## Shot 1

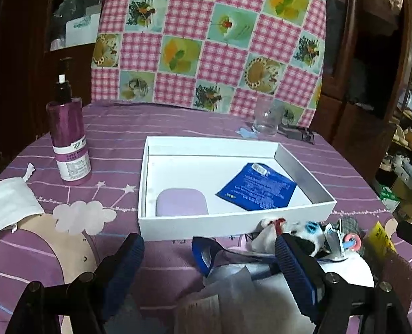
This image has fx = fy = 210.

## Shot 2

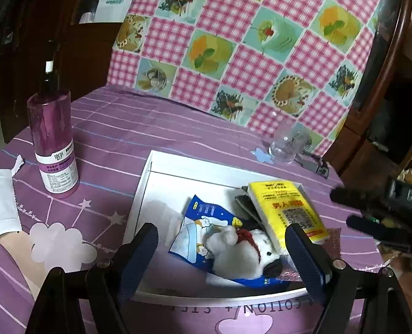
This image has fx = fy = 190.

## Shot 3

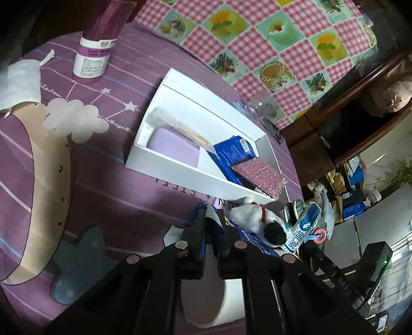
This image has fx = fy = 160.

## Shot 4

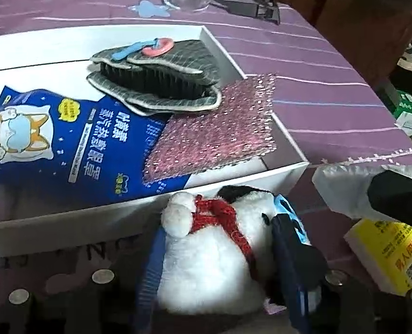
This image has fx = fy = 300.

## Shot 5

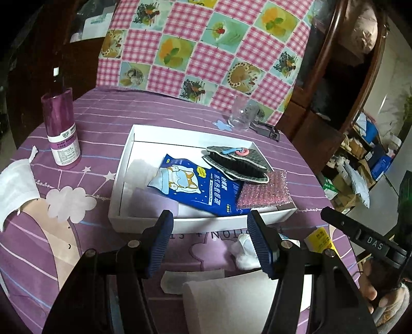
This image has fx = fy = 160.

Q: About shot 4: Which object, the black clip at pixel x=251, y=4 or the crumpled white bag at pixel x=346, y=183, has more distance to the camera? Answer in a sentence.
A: For the black clip at pixel x=251, y=4 versus the crumpled white bag at pixel x=346, y=183, the deeper object is the black clip.
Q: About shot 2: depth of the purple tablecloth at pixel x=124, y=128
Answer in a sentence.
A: The purple tablecloth at pixel x=124, y=128 lies at roughly 369 millimeters from the camera.
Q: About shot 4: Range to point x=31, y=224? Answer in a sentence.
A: Along the camera's viewing axis, point x=31, y=224 is 119 millimeters out.
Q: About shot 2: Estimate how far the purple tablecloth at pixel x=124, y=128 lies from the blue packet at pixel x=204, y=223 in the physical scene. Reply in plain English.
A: Straight-line distance, the blue packet at pixel x=204, y=223 to the purple tablecloth at pixel x=124, y=128: 279 millimeters.
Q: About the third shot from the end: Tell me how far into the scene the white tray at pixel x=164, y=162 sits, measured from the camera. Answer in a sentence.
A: Seen from the camera, the white tray at pixel x=164, y=162 lies at a depth of 139 millimeters.
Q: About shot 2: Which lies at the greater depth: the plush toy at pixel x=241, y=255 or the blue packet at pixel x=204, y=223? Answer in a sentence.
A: Measured from the camera, the farther of the plush toy at pixel x=241, y=255 and the blue packet at pixel x=204, y=223 is the blue packet.
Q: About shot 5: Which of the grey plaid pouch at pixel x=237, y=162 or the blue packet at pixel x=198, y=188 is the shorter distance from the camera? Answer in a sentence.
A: Comparing the grey plaid pouch at pixel x=237, y=162 with the blue packet at pixel x=198, y=188, the nearer to the camera is the blue packet.
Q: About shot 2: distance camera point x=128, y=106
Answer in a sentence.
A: The z-distance from the camera to point x=128, y=106 is 458 millimeters.
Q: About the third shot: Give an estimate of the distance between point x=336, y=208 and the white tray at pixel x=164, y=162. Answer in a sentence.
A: The distance of point x=336, y=208 from the white tray at pixel x=164, y=162 is about 1655 millimeters.
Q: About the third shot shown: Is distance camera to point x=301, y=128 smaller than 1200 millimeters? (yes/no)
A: yes
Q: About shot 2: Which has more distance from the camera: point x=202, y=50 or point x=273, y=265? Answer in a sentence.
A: Seen from the camera, of point x=273, y=265 and point x=202, y=50 the further one is point x=202, y=50.
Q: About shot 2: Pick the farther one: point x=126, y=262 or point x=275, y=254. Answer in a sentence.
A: Between point x=275, y=254 and point x=126, y=262, the one that lies farther from the camera is point x=275, y=254.
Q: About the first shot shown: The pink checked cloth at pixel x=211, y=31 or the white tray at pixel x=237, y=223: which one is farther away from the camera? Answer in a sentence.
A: Of the pink checked cloth at pixel x=211, y=31 and the white tray at pixel x=237, y=223, the more distant from the viewpoint is the pink checked cloth.
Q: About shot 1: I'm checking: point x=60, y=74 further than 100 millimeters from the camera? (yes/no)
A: yes
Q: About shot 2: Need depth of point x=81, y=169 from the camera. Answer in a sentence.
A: The photo places point x=81, y=169 at a depth of 245 millimeters.
